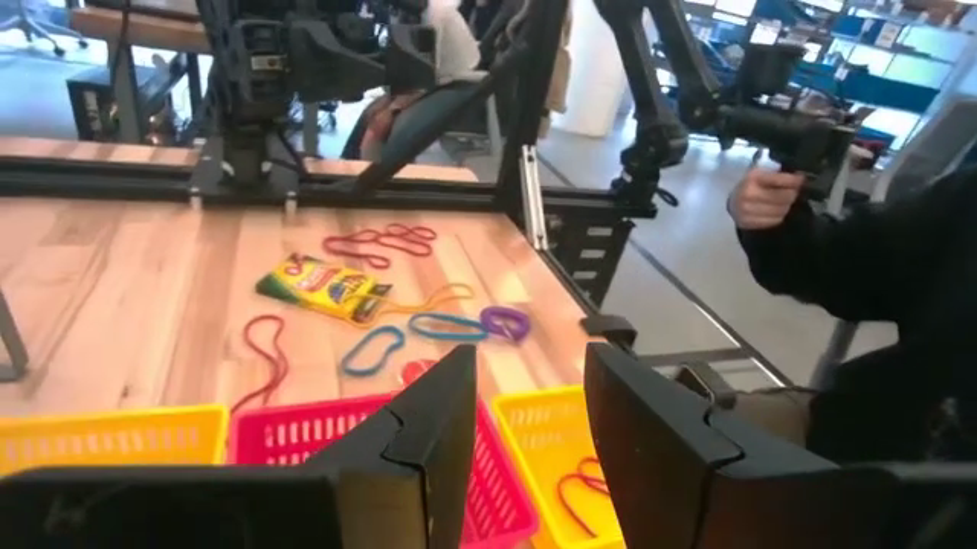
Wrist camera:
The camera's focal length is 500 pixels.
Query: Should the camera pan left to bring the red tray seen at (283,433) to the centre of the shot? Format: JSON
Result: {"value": "yes"}
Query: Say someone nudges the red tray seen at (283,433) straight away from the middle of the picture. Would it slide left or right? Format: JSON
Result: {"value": "left"}
